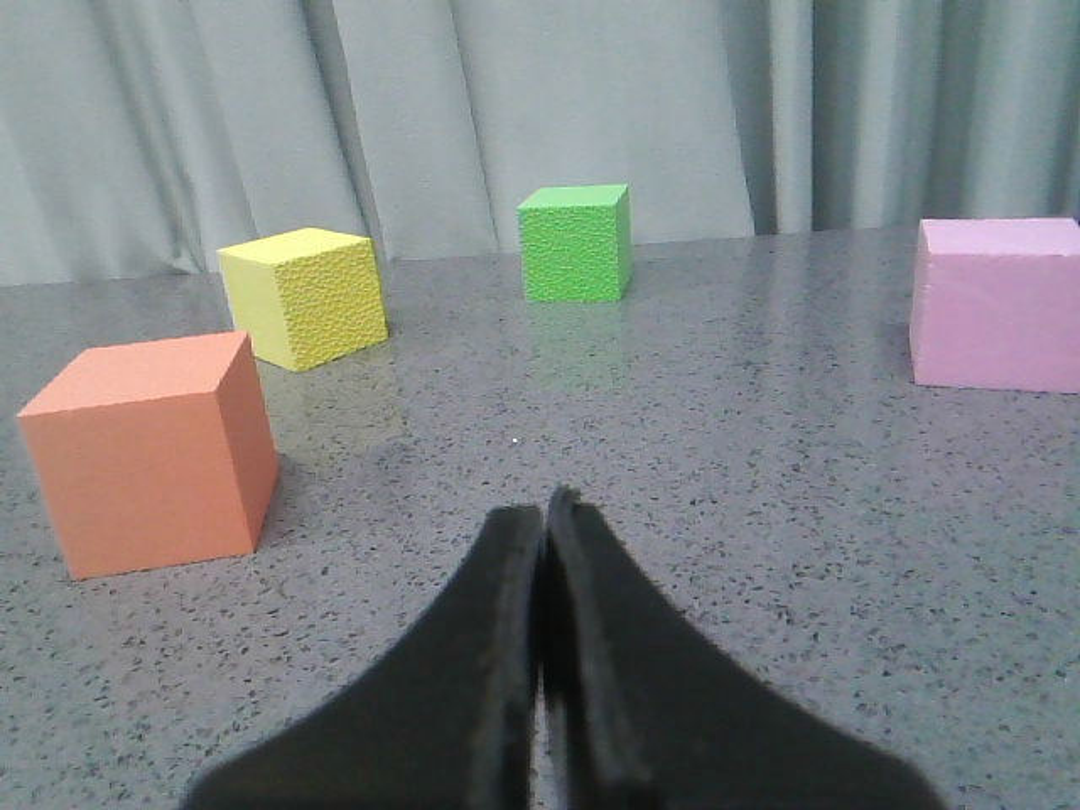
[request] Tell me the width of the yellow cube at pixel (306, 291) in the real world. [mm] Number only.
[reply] 83
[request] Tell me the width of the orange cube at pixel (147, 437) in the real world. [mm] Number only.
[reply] 78
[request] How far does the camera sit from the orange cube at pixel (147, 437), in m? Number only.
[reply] 0.265
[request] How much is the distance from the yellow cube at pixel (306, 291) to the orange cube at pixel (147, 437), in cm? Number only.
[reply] 18.0
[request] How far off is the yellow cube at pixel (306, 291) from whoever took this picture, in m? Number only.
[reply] 0.434
